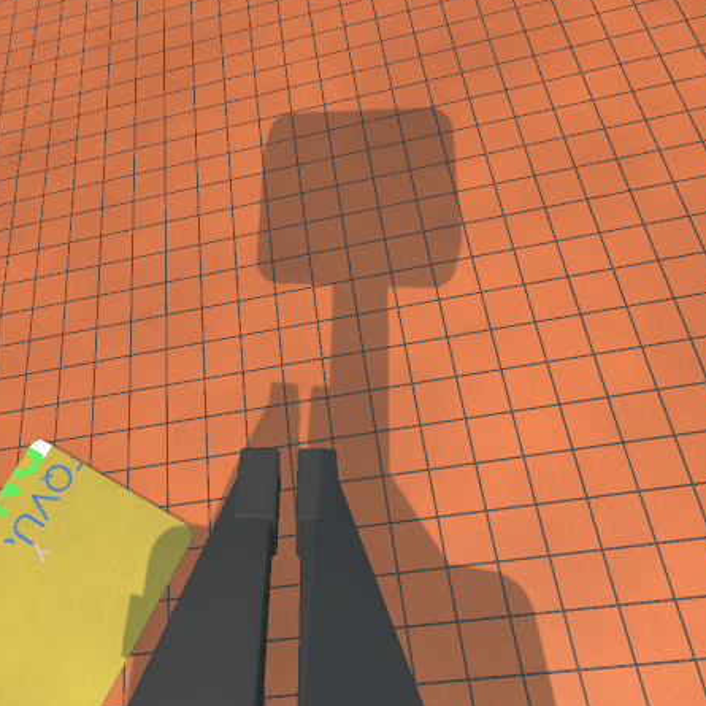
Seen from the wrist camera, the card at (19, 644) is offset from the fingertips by 6cm left.
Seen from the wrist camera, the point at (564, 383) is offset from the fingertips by 6cm right.
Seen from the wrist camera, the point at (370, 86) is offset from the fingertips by 2cm right.
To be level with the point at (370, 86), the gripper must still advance 12cm.
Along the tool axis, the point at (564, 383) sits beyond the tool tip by 3cm.
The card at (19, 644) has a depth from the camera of 13cm.
